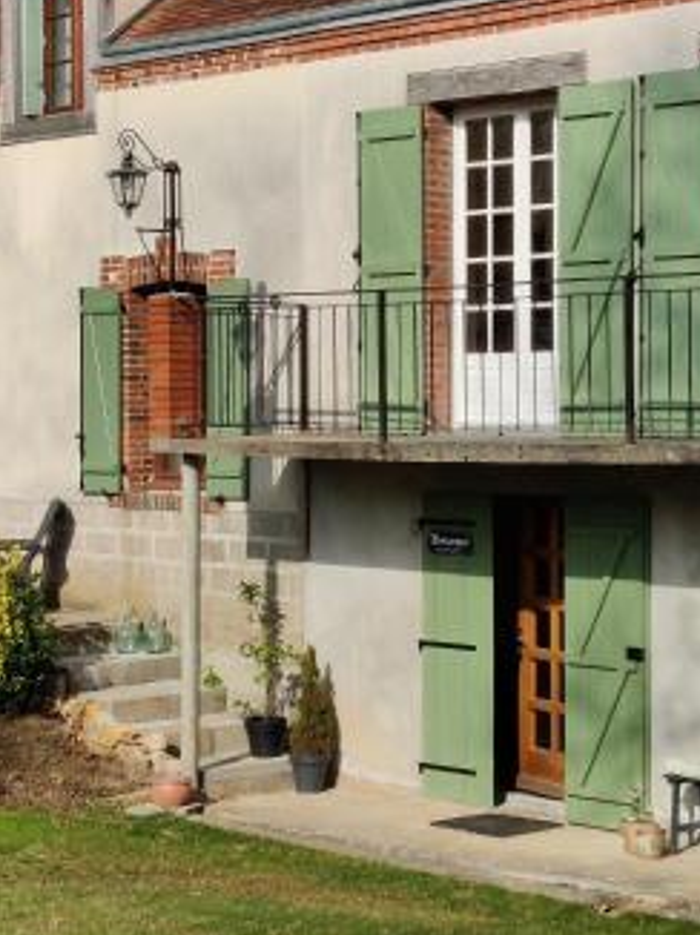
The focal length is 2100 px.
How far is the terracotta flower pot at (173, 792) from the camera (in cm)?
1357.0
